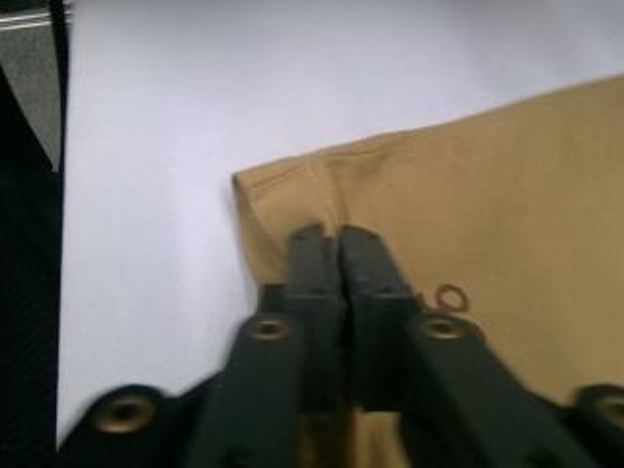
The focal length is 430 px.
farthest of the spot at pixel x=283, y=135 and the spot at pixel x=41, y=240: The spot at pixel x=41, y=240
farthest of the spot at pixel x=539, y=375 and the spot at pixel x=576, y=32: The spot at pixel x=576, y=32
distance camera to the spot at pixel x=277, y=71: 146 millimetres
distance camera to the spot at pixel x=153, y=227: 122 millimetres
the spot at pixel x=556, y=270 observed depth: 118 millimetres
